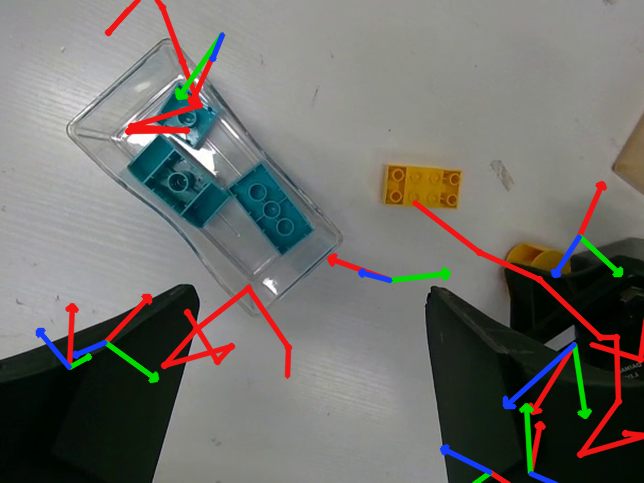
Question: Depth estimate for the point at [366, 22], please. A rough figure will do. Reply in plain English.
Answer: Looks like 31 centimetres.

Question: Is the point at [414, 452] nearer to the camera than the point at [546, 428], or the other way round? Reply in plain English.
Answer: The point at [546, 428] is closer to the camera.

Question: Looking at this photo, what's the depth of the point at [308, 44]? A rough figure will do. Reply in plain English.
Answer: Roughly 31 centimetres.

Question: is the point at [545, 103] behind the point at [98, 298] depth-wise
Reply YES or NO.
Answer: YES

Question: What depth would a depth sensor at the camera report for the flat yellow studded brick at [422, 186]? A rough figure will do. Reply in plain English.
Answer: It's roughly 33 centimetres from the lens.

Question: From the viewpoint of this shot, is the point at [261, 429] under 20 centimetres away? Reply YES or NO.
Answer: NO

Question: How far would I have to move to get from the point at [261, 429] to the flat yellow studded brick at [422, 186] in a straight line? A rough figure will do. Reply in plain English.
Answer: 25 centimetres

